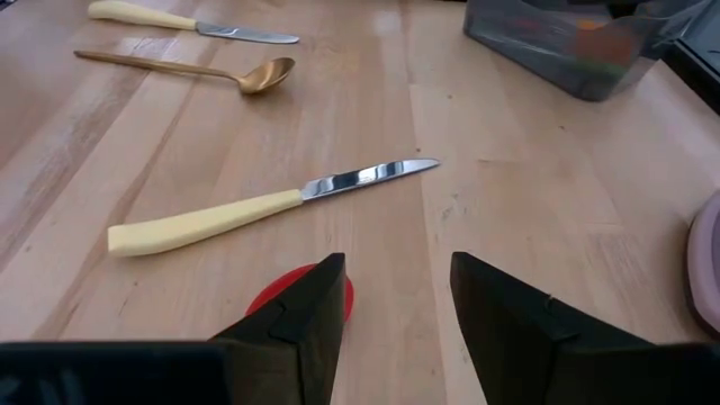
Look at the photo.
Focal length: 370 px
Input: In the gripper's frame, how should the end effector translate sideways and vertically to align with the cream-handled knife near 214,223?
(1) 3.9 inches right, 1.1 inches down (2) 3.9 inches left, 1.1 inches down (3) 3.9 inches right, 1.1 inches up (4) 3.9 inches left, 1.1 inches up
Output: 2
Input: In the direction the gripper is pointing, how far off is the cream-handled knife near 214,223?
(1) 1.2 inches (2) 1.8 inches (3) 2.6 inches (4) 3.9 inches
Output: 4
